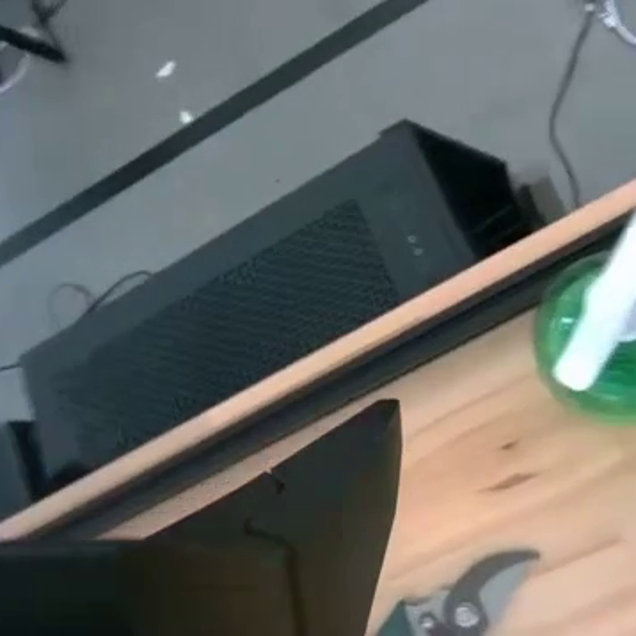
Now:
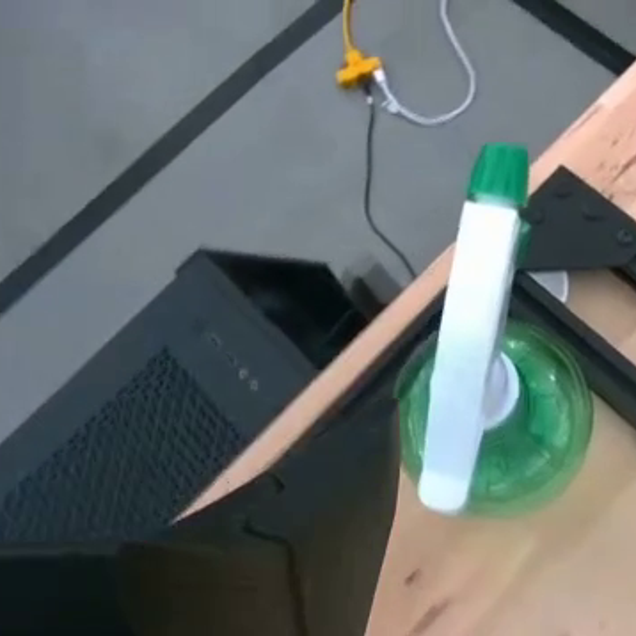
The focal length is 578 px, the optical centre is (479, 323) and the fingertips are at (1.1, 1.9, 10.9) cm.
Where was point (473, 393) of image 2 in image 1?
[622, 307]
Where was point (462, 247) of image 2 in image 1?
out of view
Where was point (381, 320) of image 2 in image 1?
[545, 231]
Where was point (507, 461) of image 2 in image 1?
[625, 378]
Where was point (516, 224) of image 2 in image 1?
out of view
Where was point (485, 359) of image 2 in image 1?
out of view
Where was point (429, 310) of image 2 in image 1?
[591, 235]
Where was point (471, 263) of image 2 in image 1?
out of view
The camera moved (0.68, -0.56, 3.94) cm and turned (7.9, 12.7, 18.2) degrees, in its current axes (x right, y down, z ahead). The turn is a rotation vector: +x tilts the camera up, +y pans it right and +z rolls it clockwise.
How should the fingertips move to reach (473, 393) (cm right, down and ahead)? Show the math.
Match in image 1: (622, 307)
Lens distortion: small
With the camera's turn undone = (622, 307) rotated by (-7.9, -12.7, -18.2) degrees = (494, 362)
Disparity in y = 362 - 393 = -31 px
Pixels from centre = 362 - 323 = 39 px
Depth = (focal length × move down - pixels from centre × move ahead) / disparity = (578 × (-0.56) - 39 × 3.94) / (-31) = (-323.68 - 153.66) / (-31) = -477.34 / (-31) = 15.4 cm
Right of the camera = (x - centre x) × depth / focal length = (473 - 479) × 15.4 / 578 = -0.2 cm
Down from the camera = (y - centre y) × depth / focal length = (393 - 323) × 15.4 / 578 = 1.9 cm
Offset = (right, down, depth) - fingertips = (-0.2, 1.9, 15.4) - (1.1, 1.9, 10.9) = (-1.3, 0.0, 4.5) cm
Between the fingers? no
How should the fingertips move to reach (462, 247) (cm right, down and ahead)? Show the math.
Match in image 1: out of view, so can't triangulate
Estimated depth ≈ 14.2 cm
Right of the camera = (x - centre x) × depth / focal length = (462 - 479) × 14.2 / 578 = -0.4 cm
Down from the camera = (y - centre y) × depth / focal length = (247 - 323) × 14.2 / 578 = -1.9 cm
Offset = (right, down, depth) - fingertips = (-0.4, -1.9, 14.2) - (1.1, 1.9, 10.9) = (-1.5, -3.8, 3.3) cm
Between the fingers? no
